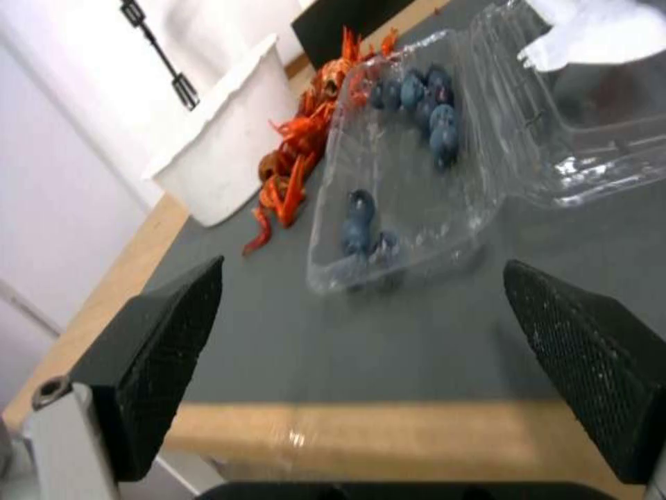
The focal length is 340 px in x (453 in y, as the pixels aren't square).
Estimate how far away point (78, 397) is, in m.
0.07
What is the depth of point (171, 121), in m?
1.03
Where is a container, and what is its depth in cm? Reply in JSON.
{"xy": [207, 165], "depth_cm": 39.1}
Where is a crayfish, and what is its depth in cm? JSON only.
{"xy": [299, 132], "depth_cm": 34.8}
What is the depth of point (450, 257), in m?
0.18
